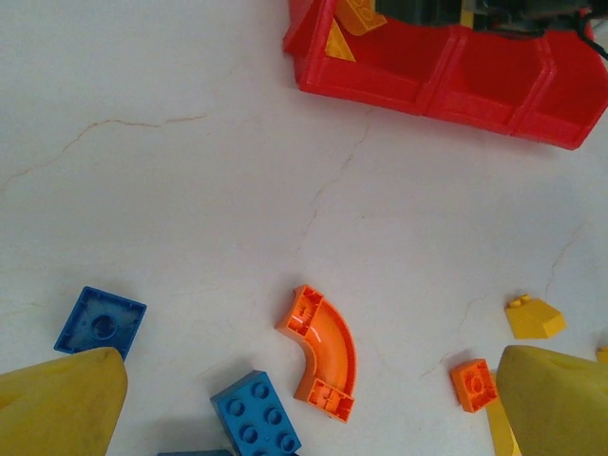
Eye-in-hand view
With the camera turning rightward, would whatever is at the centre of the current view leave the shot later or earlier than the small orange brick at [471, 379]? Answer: Earlier.
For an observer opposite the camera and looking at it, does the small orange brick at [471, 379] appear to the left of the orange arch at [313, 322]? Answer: Yes.
